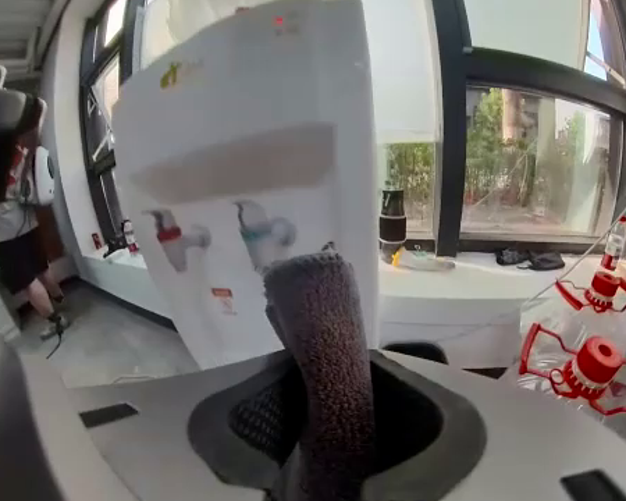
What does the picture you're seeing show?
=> A fuzzy dark brownish object is in front of you, with a white water dispenser behind it, windows along a white sill, clear bottles with red caps and handles on the right, and a person in dark shorts on the left.
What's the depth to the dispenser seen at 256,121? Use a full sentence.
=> The dispenser seen at 256,121 is at a depth of 14.4 cm.
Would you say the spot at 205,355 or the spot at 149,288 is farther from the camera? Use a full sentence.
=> Measured from the camera, the farther of the spot at 205,355 and the spot at 149,288 is the spot at 149,288.
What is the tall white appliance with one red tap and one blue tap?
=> It is a water dispenser.
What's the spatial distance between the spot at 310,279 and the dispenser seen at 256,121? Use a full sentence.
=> The vector from the spot at 310,279 to the dispenser seen at 256,121 has a length of 13.1 cm.
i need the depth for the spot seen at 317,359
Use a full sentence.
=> In camera coordinates, the spot seen at 317,359 has a depth of 7.5 cm.
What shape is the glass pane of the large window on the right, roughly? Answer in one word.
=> Rectangular
